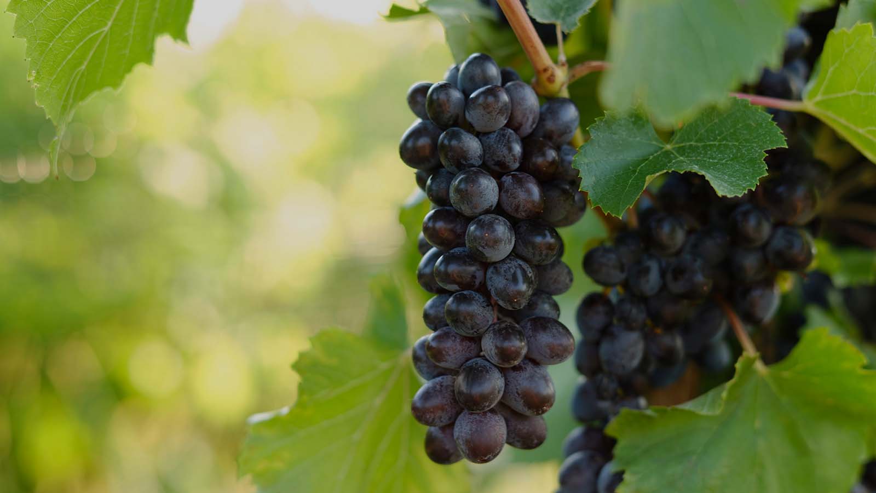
proximity winner the individual grape near [528, 389] vs point [788, 186]: The individual grape near [528, 389].
proximity winner the vine stem near [737, 326] vs the grape cluster near [490, 257]: The grape cluster.
proximity winner point [603, 385] vs the green leaf near [686, 151]: The green leaf near [686, 151].
measured depth of point [860, 411]: 359 mm.
Distance (the grape cluster near [490, 257], the green leaf near [686, 151]): 85 mm.
point [639, 140] distance from viewpoint: 314 mm.
dist the individual grape near [528, 389] to the vine stem near [737, 326]: 144 mm.
